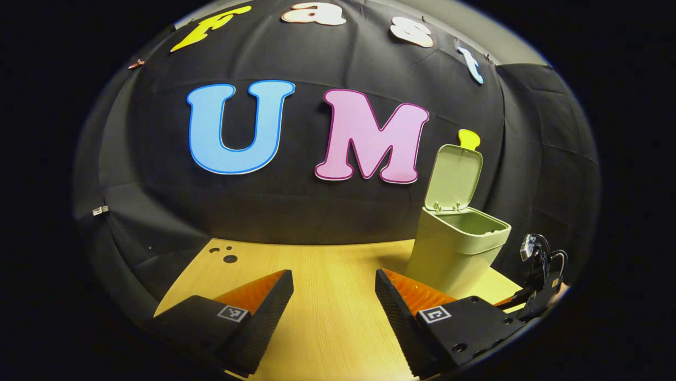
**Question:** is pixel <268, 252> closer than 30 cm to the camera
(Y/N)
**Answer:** N

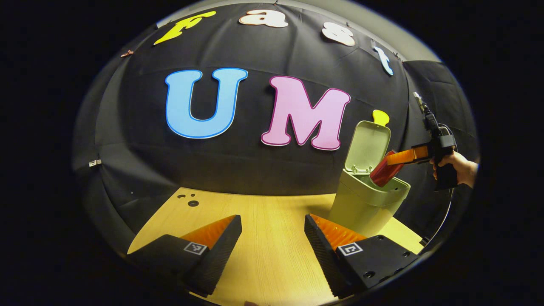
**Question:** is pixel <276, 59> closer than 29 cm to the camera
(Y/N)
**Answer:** N

